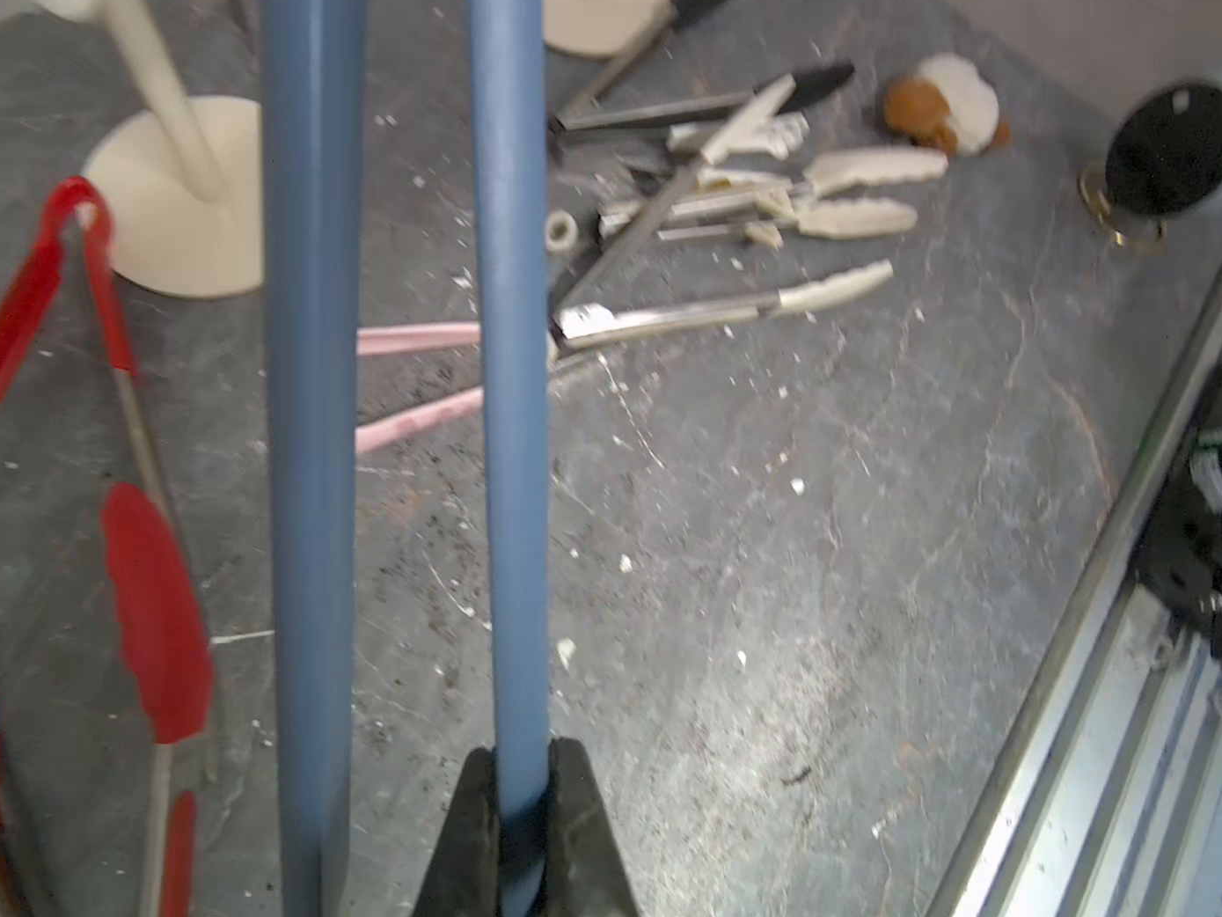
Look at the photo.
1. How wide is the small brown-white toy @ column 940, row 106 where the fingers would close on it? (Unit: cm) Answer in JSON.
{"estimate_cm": 7.6}
